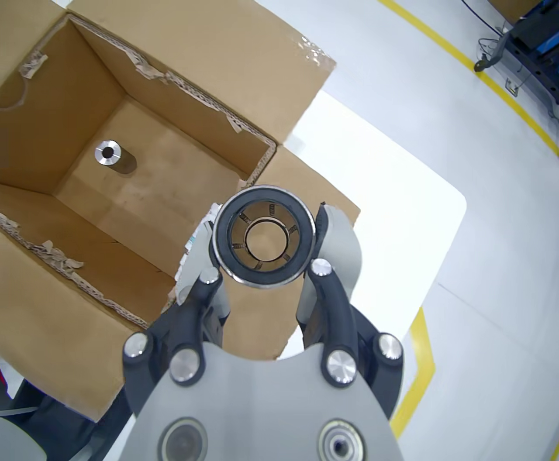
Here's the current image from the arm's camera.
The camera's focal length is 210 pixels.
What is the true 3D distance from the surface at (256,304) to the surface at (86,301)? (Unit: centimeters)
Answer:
16 cm
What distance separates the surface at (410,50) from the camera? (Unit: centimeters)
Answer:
123 cm
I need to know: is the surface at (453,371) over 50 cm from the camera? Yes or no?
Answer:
yes
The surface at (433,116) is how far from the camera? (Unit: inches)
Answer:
47 in
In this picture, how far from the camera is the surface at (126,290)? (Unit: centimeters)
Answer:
24 cm
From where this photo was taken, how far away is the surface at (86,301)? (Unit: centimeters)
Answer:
19 cm
